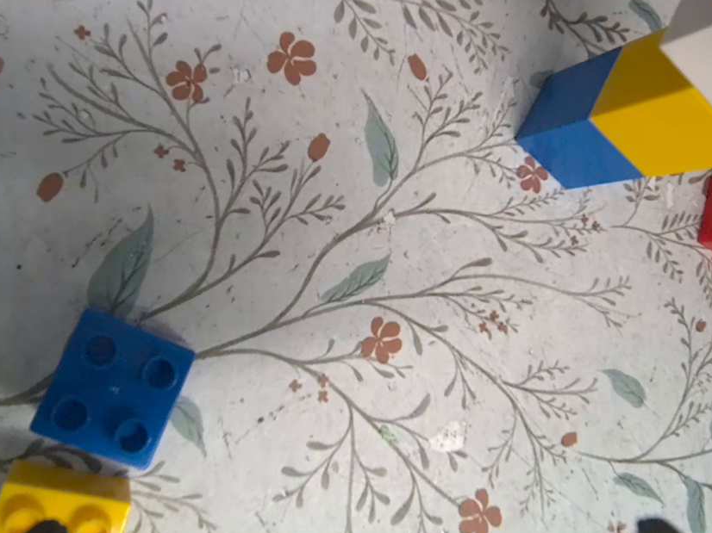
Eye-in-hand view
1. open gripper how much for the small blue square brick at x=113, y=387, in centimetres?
Approximately 3.1 centimetres.
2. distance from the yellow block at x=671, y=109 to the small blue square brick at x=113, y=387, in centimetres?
Approximately 17.2 centimetres.
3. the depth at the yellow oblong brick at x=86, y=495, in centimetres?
Approximately 15.0 centimetres.
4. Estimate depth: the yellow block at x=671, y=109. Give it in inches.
Approximately 6.6 inches.
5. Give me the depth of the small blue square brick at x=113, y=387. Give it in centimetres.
Approximately 15.3 centimetres.
